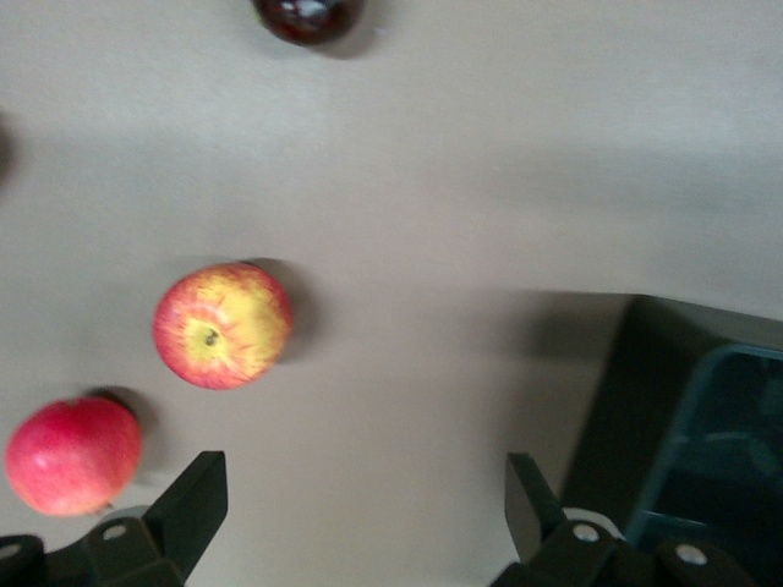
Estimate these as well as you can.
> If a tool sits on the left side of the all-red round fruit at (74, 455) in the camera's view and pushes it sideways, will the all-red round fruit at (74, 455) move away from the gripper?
No.
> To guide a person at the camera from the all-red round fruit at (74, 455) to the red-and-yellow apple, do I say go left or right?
Right.
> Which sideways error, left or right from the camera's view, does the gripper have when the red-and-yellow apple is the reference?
Right.
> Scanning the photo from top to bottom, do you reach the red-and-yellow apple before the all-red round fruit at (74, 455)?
Yes.
